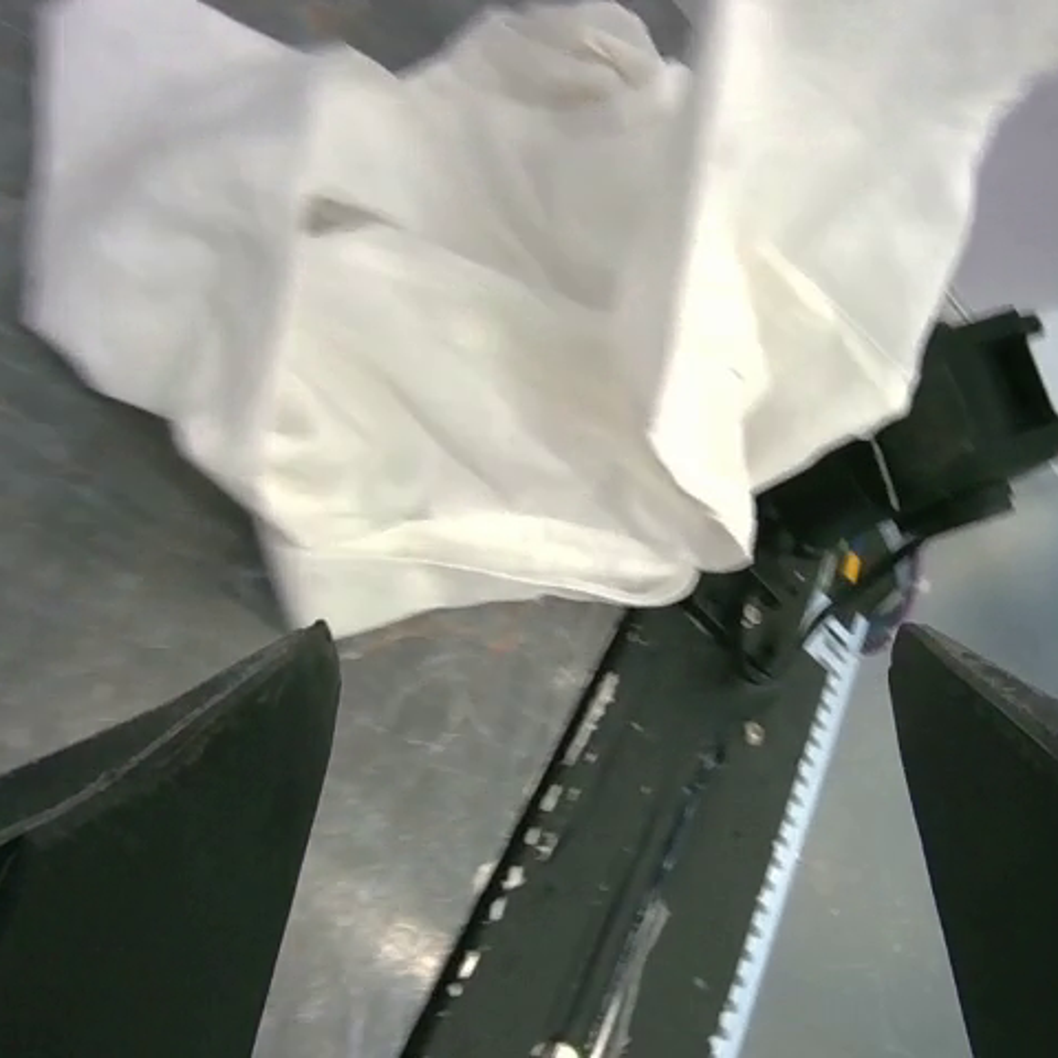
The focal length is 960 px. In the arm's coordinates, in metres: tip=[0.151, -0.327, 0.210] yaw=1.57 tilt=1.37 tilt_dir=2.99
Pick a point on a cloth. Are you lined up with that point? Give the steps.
Cloth: at (554, 408)
Going straight down, the gripper lands at: (235, 812)
Offset right in the picture ≈ 0.067 m
Offset up in the picture ≈ 0.134 m
Picture right, in the arm's axes = (cos(yaw), sin(yaw)) = (cos(1.57), sin(1.57)) = (0.001, 1.000)
Picture up, in the arm's axes = (-sin(yaw), cos(yaw)) = (-1.000, 0.001)
Move = offset right × picture right + offset up × picture up = 0.067 × (0.001, 1.000) + 0.134 × (-1.000, 0.001) = (-0.134, 0.067) m
Goal = tip + move = (0.151, -0.327) + (-0.134, 0.067) = (0.017, -0.260) m
Distance to move = √((-0.134)² + 0.067²) = 0.150 m
Lined up (within 0.02 m)? 0.150 ≥ 0.02, so no
